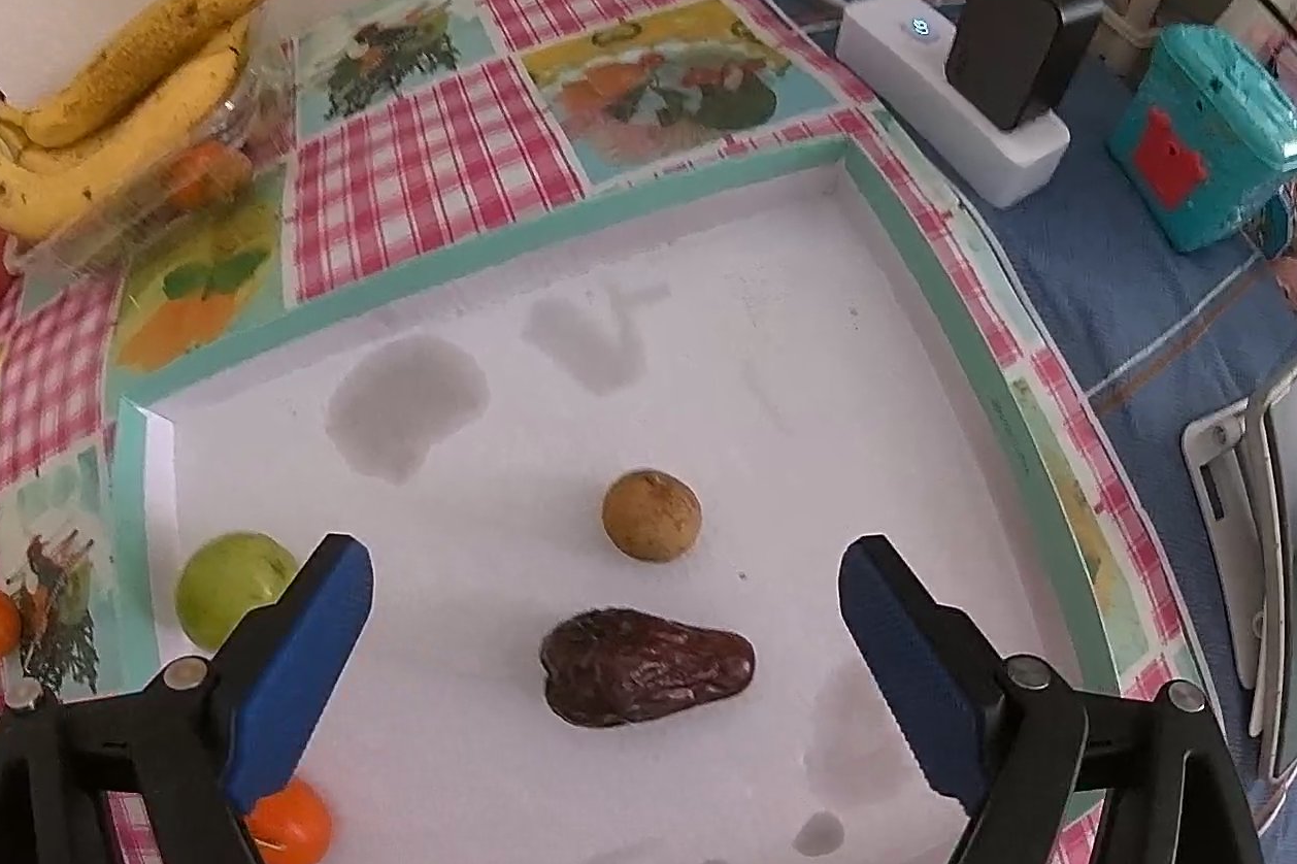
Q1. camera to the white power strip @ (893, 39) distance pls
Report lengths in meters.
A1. roughly 0.229 m

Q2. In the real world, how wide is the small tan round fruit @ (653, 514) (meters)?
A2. roughly 0.026 m

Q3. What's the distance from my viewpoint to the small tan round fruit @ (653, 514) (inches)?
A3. roughly 6.3 in

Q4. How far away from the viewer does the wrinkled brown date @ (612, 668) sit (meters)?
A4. roughly 0.140 m

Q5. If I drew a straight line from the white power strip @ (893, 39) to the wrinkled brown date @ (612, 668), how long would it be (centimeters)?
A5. roughly 26.5 cm

